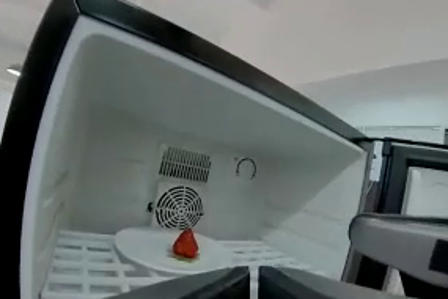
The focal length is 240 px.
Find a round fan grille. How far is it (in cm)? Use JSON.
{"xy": [179, 206], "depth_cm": 36.4}
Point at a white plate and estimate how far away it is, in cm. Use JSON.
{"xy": [140, 246], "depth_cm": 27.4}
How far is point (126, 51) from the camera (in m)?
0.146
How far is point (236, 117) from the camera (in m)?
0.262
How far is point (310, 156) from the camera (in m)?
0.380
